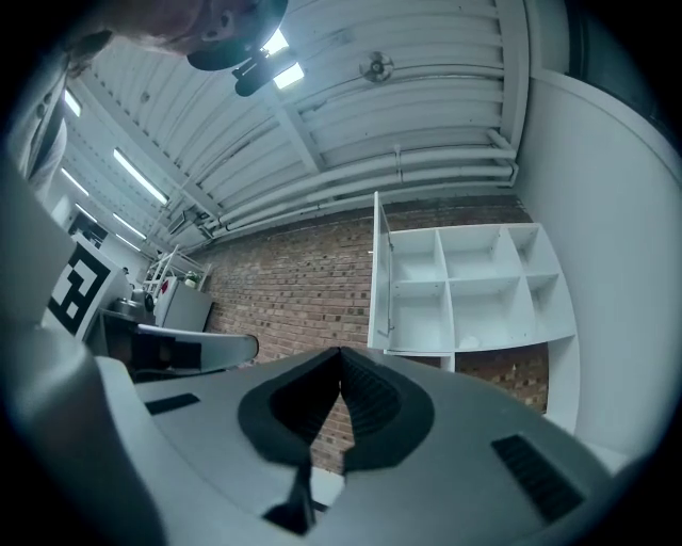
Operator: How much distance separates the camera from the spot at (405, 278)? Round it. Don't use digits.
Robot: ninety-eight centimetres
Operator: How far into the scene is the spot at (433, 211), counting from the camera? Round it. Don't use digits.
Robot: one hundred twenty-three centimetres
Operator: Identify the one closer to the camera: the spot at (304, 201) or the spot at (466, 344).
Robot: the spot at (466, 344)
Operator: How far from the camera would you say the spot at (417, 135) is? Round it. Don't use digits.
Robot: one hundred eleven centimetres
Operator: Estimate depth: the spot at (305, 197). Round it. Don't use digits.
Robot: one hundred forty-eight centimetres
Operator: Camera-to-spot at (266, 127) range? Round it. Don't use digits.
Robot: one hundred sixteen centimetres
